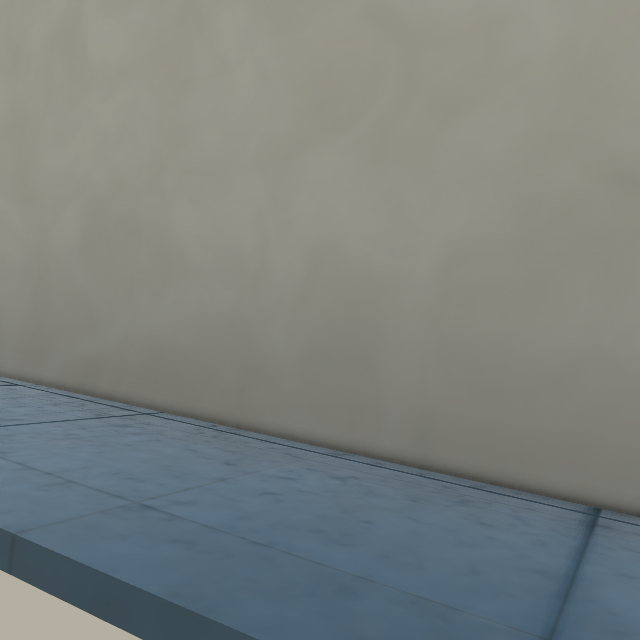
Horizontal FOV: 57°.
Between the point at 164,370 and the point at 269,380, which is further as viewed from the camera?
the point at 164,370

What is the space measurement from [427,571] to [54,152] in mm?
1991

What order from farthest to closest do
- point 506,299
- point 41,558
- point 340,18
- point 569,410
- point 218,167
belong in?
point 218,167, point 340,18, point 506,299, point 569,410, point 41,558

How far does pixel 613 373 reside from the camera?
3.931 ft

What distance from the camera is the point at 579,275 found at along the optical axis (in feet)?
4.078

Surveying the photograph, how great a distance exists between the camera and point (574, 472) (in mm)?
1220

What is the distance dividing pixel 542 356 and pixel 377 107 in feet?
2.439

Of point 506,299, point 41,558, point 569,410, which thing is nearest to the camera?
point 41,558

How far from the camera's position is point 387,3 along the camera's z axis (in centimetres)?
151.5

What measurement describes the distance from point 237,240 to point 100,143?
2.334ft

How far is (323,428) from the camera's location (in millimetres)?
1513

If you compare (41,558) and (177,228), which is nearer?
(41,558)

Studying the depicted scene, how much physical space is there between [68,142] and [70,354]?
756 millimetres

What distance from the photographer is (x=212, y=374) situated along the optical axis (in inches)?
67.05

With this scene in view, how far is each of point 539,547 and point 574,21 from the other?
1092 millimetres

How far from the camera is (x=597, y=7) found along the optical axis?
126.5cm

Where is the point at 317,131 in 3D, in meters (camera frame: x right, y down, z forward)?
(-0.007, -0.508, 1.590)

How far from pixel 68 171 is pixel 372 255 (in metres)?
1.242

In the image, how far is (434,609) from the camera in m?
0.651

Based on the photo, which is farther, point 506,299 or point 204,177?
point 204,177

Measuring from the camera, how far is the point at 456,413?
134.9 centimetres

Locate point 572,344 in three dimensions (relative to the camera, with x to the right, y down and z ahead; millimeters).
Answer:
(531, 51, 1240)

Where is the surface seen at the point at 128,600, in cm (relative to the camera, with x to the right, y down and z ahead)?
(-20.5, 30.0, 63.1)
